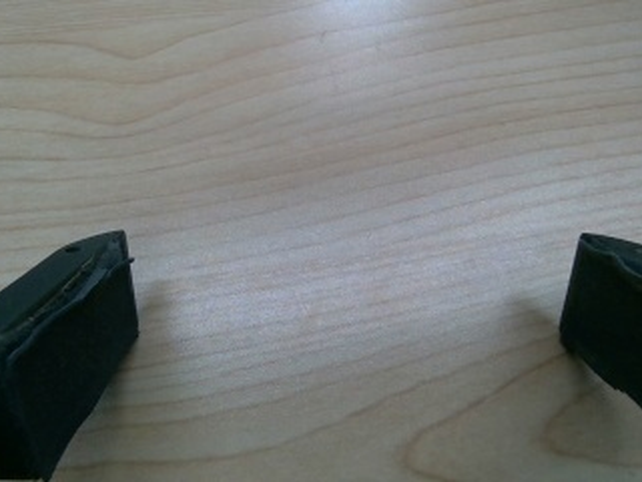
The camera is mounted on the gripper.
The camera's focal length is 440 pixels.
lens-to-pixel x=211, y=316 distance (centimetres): 10
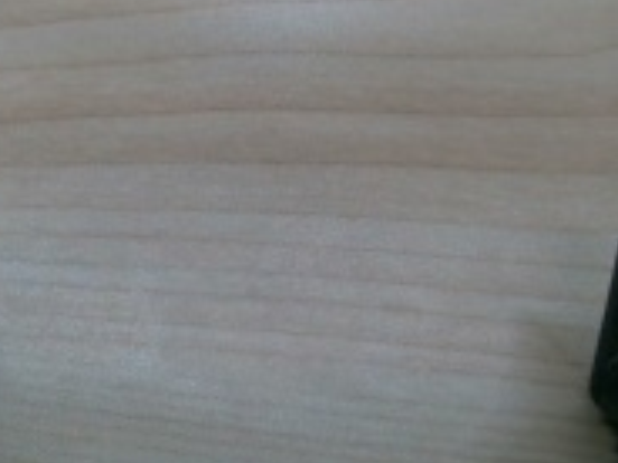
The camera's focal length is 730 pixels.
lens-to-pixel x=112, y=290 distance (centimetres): 10
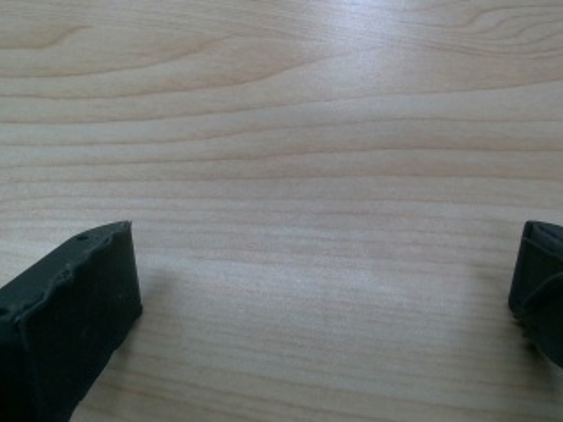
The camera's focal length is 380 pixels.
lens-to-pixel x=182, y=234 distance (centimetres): 10
